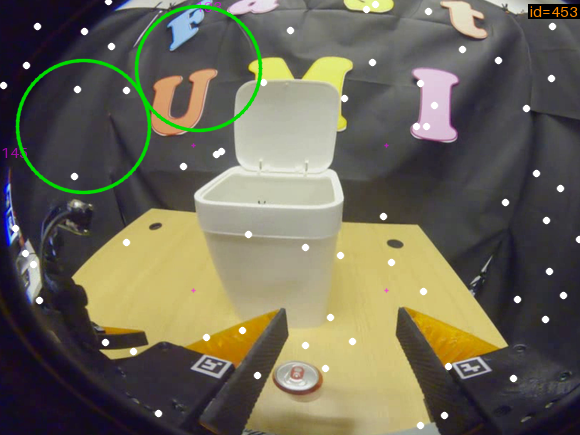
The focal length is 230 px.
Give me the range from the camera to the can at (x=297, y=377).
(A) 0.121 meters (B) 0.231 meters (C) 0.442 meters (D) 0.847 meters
B
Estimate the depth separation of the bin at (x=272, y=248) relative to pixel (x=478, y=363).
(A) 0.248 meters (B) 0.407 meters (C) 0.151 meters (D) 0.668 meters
A
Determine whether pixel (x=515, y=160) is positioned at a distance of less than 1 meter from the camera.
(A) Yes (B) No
A
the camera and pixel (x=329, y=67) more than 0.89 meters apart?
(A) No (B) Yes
A
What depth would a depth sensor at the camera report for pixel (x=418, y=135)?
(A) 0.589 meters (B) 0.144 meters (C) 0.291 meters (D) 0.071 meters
A
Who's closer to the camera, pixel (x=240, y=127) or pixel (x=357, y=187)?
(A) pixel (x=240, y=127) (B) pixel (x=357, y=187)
A
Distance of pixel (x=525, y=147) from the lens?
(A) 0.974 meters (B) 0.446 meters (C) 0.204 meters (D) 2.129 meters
B
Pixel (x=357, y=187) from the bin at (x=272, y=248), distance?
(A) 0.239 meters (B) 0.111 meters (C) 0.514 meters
C
